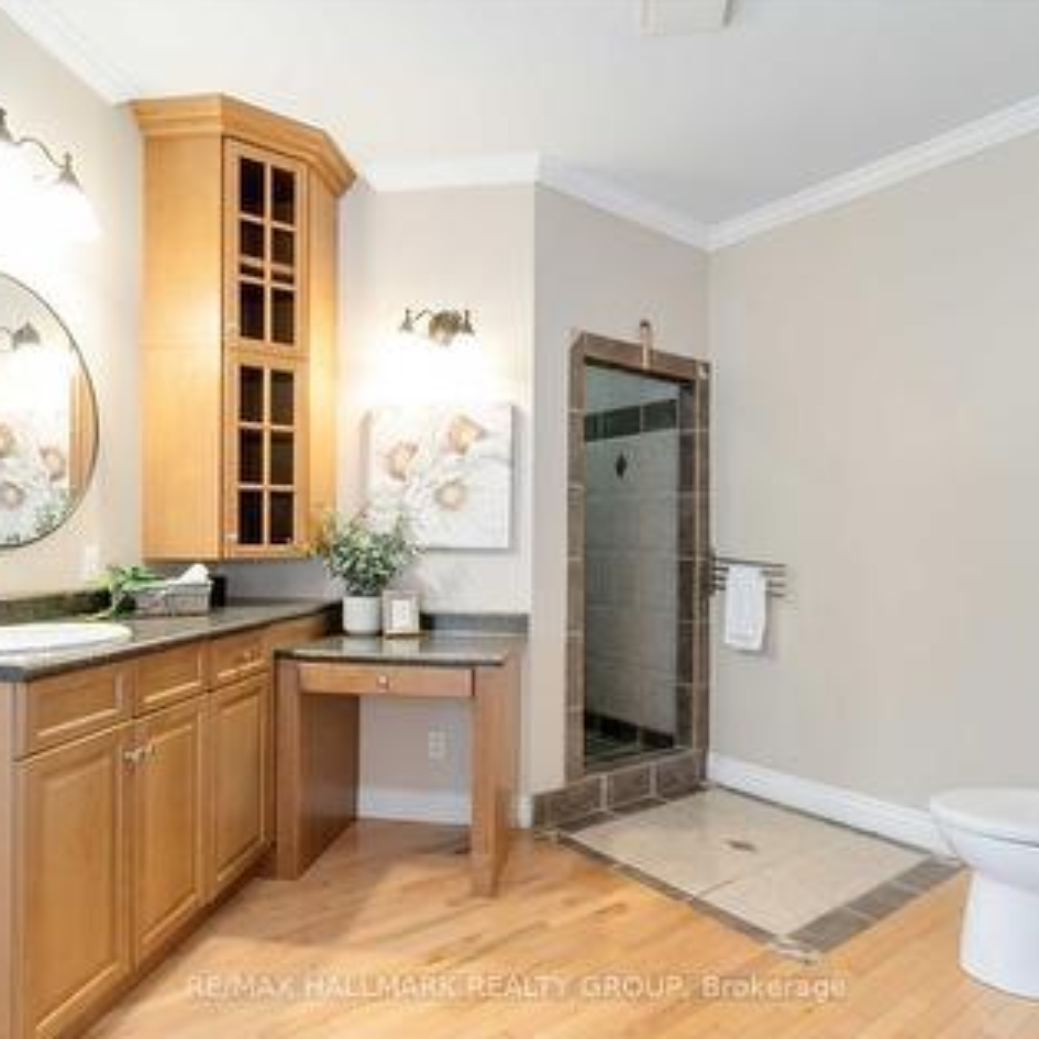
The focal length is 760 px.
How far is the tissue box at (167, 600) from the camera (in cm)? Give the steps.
Edge pixels: (132, 598), (212, 597)
Actual span ≈ 26.2 cm
Span in the image = √((212 − 132)² + (598 − 597)²) = 80 px
Distance from the camera = focal length × actual span ÷ span in the image = 760 × 26.2 ÷ 80 = 248.9 cm
